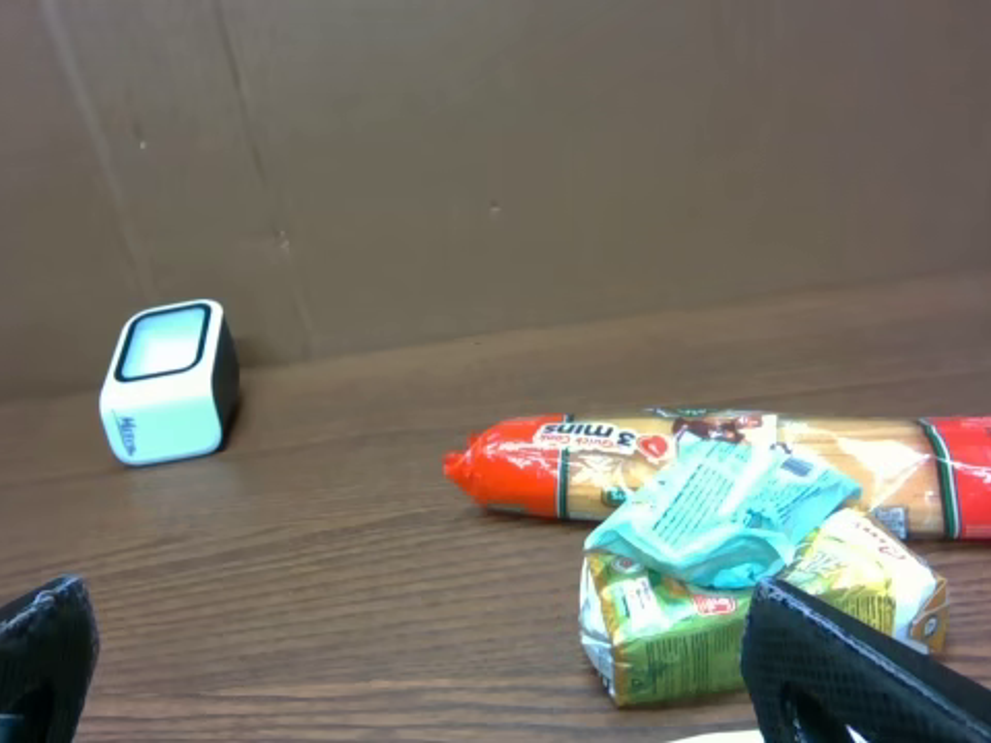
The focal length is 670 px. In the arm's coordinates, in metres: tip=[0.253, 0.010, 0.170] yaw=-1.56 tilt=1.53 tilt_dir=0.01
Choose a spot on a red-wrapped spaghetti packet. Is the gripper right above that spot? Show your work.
Red-wrapped spaghetti packet: at (969, 477)
Going straight down, the gripper lands: below the picture
Gap right in the picture ≈ 0.229 m
Gap up in the picture ≈ 0.179 m
Picture right, in the arm's axes = (cos(yaw), sin(yaw)) = (cos(-1.56), sin(-1.56)) = (0.011, -1.000)
Picture up, in the arm's axes = (-sin(yaw), cos(yaw)) = (1.000, 0.011)
Move = gap right * picture right + gap up * picture up = 0.229 * (0.011, -1.000) + 0.179 * (1.000, 0.011) = (0.182, -0.227) m
New position = tip + move = (0.253, 0.010) + (0.182, -0.227) = (0.435, -0.217) m
Distance to move = sqrt(0.182^2 + (-0.227)^2) = 0.291 m
Lined up (within 0.02 m)? 0.291 >= 0.02, so no
